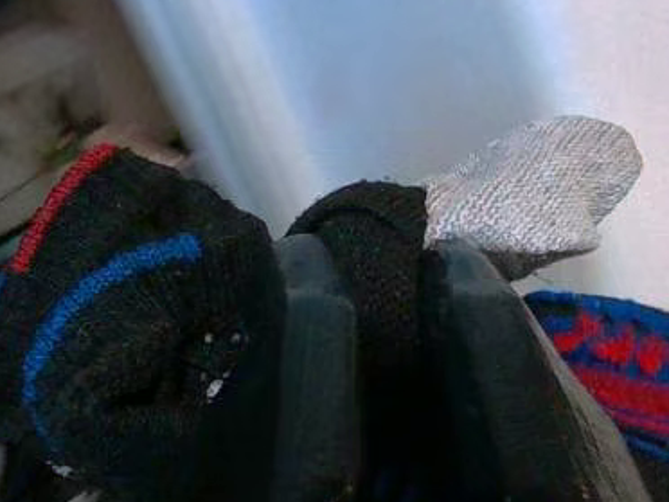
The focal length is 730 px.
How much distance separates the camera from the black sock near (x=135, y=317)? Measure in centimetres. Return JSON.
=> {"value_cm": 9}
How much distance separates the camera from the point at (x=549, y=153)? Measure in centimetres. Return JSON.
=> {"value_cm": 11}
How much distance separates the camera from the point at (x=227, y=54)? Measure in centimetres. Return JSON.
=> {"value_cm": 30}
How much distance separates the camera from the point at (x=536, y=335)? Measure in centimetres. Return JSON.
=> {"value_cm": 7}
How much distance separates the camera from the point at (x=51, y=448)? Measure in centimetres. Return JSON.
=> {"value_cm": 9}
